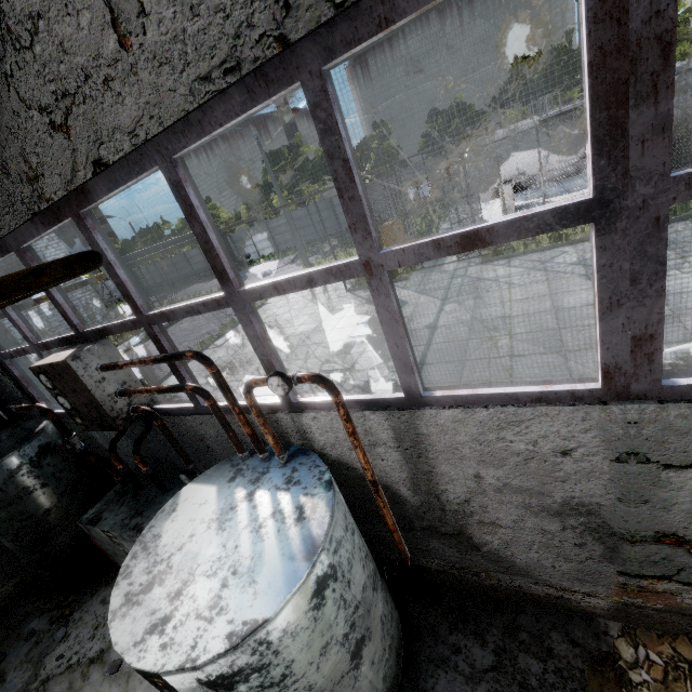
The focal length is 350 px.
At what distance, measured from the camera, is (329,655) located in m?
2.61

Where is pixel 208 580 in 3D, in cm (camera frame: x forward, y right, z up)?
(262, -104, -177)

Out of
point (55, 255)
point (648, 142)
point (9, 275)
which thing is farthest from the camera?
point (55, 255)

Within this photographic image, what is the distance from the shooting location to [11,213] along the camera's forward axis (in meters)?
3.44

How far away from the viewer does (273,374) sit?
9.12 ft

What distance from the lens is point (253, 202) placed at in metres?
41.8

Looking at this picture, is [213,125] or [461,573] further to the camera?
[461,573]

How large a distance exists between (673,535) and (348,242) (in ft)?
87.4

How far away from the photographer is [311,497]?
2982 mm

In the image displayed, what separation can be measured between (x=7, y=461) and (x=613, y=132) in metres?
7.44

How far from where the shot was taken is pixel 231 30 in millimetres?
1910

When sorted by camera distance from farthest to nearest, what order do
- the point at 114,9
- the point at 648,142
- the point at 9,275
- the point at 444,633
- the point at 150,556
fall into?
1. the point at 444,633
2. the point at 150,556
3. the point at 114,9
4. the point at 9,275
5. the point at 648,142

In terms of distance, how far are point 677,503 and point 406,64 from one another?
325ft

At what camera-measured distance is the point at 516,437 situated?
2604mm

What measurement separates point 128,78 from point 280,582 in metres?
3.54

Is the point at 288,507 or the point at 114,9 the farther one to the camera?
the point at 288,507

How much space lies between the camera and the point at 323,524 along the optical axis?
8.86 ft

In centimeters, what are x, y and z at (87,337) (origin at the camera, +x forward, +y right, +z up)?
(420, -315, 10)

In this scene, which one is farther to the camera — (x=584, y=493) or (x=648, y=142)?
(x=584, y=493)

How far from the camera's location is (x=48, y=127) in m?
2.72

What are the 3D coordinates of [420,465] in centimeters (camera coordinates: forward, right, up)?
(315, 67, -109)

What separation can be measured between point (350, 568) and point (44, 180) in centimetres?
426

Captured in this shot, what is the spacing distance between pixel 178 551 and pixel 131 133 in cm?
332
